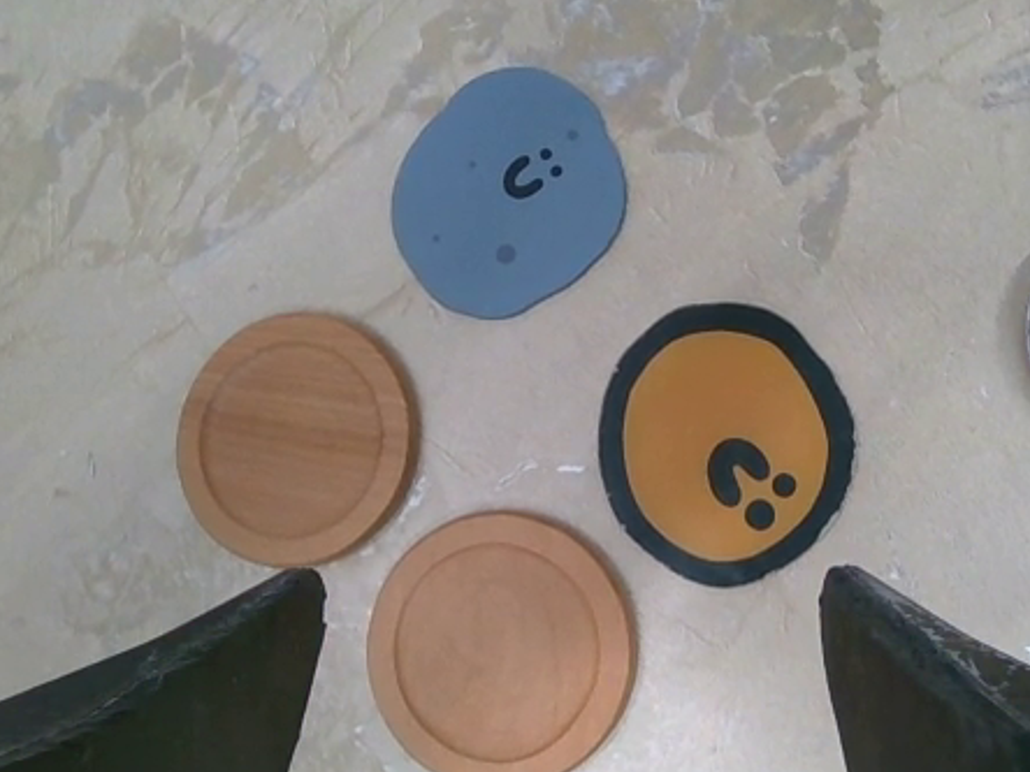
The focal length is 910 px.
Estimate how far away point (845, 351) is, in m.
0.293
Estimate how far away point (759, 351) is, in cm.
29.6
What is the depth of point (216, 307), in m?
0.334
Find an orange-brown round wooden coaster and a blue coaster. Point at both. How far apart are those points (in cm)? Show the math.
Orange-brown round wooden coaster: pixel (502, 627), depth ≈ 29.7 cm
Blue coaster: pixel (511, 188), depth ≈ 31.6 cm
Difference across the image ≈ 14.9 cm
Depth difference = 31.6 − 29.7 = 1.9 cm
Total distance = √(difference across the image² + depth difference²) = √(14.9² + 1.9²) = 15.0 cm
